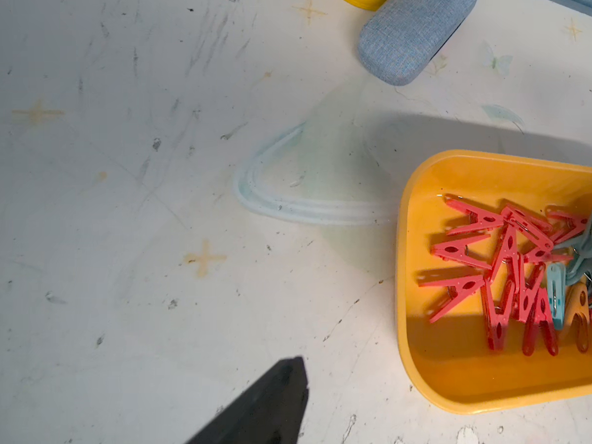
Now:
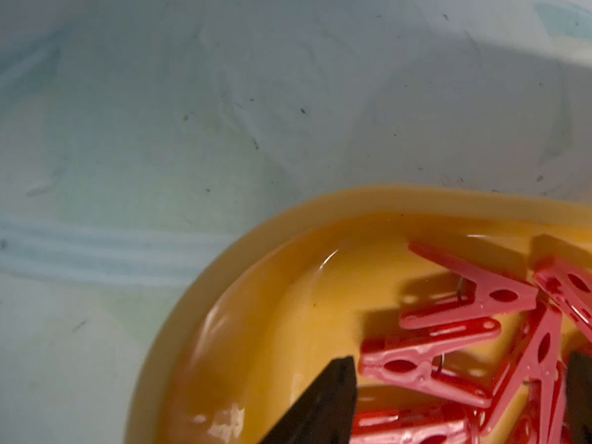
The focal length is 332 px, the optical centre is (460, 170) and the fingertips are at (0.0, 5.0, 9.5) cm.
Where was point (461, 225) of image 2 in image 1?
[469, 190]
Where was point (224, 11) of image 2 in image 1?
[362, 113]
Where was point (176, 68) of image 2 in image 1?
[345, 135]
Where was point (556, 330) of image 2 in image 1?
[514, 234]
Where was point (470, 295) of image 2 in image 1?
[475, 219]
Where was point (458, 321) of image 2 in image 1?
[471, 230]
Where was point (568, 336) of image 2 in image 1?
[519, 238]
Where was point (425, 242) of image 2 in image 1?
[452, 199]
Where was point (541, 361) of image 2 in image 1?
[510, 248]
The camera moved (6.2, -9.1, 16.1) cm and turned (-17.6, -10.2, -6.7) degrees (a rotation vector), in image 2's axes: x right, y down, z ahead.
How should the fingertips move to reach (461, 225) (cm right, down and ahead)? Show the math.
Match in image 1: (469, 190)
Lens distortion: small
Corrected for the turn = (469, 190) rotated by (17.6, 10.2, 6.7) degrees = (534, 90)
Shift in y = 90 − 225 = -135 px
Pixels from centre = 90 − 170 = -80 px
Depth = (focal length × move down − pixels from centre × move ahead) / shift = (332 × (-9.1) − (-80) × 16.1) / (-135) = (-3021.2 − (-1288)) / (-135) = -1733.2 / (-135) = 12.8 cm
Right of the camera = (x − centre x) × depth / focal length = (461 − 460) × 12.8 / 332 = 0.0 cm
Down from the camera = (y − centre y) × depth / focal length = (225 − 170) × 12.8 / 332 = 2.1 cm
Offset = (right, down, depth) − fingertips = (0.0, 2.1, 12.8) − (0.0, 5.0, 9.5) = (0.0, -2.9, 3.3) cm
Between the fingers? no
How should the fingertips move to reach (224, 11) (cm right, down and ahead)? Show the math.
Match in image 1: (362, 113)
Lens distortion: small
Corrected for the turn = (362, 113) rotated by (17.6, 10.2, 6.7) degrees = (431, -6)
Shift in x = 431 − 224 = 207 px
Pixels from centre = 431 − 460 = -29 px
Depth = (focal length × move right − pixels from centre × move ahead) / shift = (332 × 6.2 − (-29) × 16.1) / 207 = (2058.4 − (-466.9)) / 207 = 2525.3 / 207 = 12.2 cm
Right of the camera ≈ -8.7 cm
Down from the camera ≈ -5.5 cm
Offset = (right, down, depth) − fingertips = (-8.7, -5.5, 12.2) − (0.0, 5.0, 9.5) = (-8.7, -10.5, 2.7) cm
Between the fingers? no
